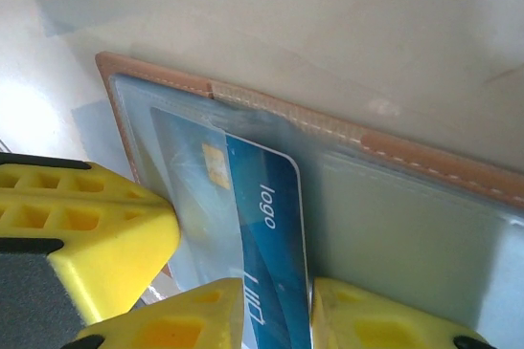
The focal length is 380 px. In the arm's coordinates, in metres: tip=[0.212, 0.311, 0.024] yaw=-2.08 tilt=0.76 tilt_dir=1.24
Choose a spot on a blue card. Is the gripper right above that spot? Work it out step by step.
Blue card: pixel (255, 219)
Where the gripper would land: (284, 290)
Gap right in the image ≈ -0.011 m
Gap up in the image ≈ 0.018 m
Image right, in the arm's axes = (cos(yaw), sin(yaw)) = (cos(-2.08), sin(-2.08)) = (-0.487, -0.873)
Image up, in the arm's axes = (-sin(yaw), cos(yaw)) = (0.873, -0.487)
Move = gap right · image right + gap up · image up = -0.011 · (-0.487, -0.873) + 0.018 · (0.873, -0.487) = (0.021, 0.001) m
Goal = tip + move = (0.212, 0.311) + (0.021, 0.001) = (0.233, 0.312) m
Length of the move = √(0.021² + 0.001²) = 0.021 m
Lined up (within 0.02 m)? 0.021 ≥ 0.02, so no
